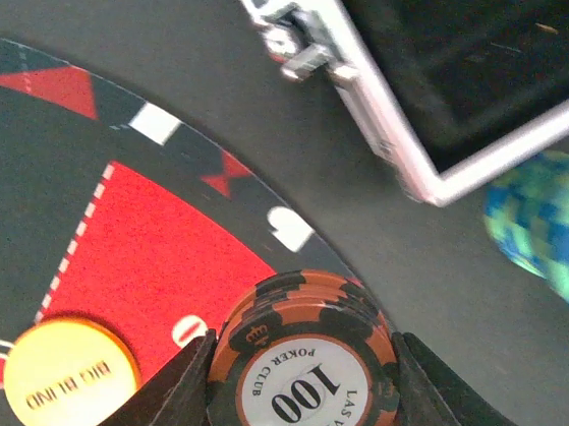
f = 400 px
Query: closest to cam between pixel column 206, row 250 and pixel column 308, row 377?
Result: pixel column 308, row 377
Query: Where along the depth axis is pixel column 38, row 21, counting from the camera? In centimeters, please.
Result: 13.5 cm
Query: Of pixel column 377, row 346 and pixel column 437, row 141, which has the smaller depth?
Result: pixel column 377, row 346
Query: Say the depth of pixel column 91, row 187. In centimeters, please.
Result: 14.1 cm
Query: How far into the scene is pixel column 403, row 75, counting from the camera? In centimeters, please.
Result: 9.7 cm
